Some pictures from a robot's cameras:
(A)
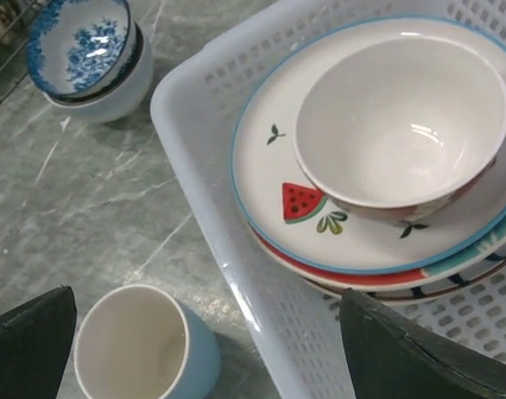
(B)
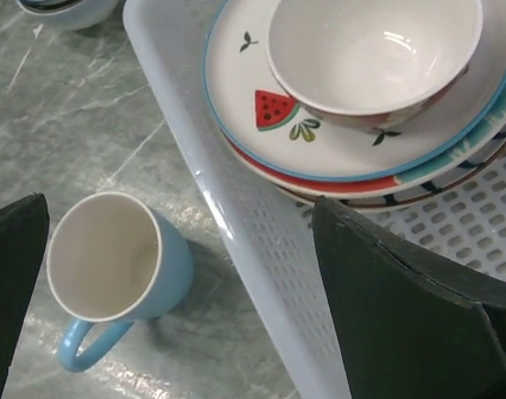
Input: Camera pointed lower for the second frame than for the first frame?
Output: Yes
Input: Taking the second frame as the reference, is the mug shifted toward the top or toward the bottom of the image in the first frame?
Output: Toward the bottom
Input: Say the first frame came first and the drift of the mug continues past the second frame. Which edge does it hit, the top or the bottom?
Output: The top
